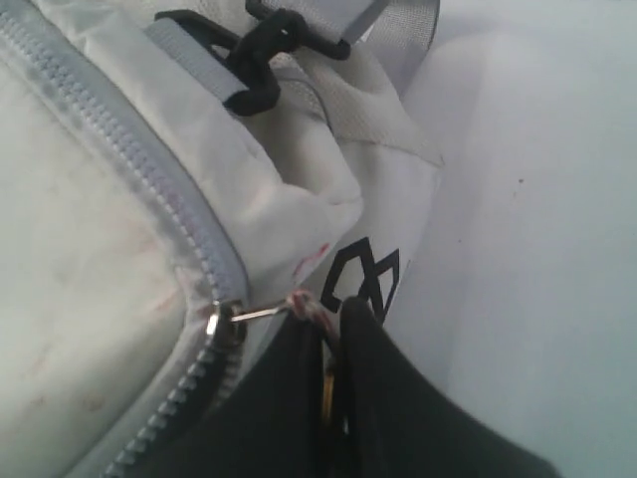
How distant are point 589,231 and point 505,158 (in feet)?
0.167

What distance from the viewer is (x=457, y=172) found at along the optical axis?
0.808 ft

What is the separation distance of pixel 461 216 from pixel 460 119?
0.055m

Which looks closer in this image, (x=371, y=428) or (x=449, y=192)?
(x=371, y=428)

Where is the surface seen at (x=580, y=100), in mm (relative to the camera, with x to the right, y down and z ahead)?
(132, -59, 248)

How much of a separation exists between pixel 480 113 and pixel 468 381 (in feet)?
0.440

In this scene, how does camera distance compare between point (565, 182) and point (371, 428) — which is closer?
point (371, 428)

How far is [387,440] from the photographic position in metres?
0.063

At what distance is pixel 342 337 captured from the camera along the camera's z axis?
0.098 metres

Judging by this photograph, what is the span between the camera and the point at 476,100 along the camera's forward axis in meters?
0.259

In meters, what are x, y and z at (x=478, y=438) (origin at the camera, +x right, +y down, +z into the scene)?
(0.021, 0.028, 0.064)

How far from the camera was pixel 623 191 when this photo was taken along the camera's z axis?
0.227 metres

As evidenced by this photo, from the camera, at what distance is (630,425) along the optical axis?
192 mm

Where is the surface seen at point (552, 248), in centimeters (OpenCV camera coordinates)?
(10.6, 1.4, 22.3)

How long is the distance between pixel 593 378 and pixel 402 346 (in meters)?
0.077

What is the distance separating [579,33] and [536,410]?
0.193 m

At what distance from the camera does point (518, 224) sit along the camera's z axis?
0.231 meters

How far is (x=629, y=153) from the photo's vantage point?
0.764 feet

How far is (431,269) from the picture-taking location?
0.756 feet

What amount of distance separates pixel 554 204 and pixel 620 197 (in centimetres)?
2.8

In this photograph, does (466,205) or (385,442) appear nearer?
(385,442)
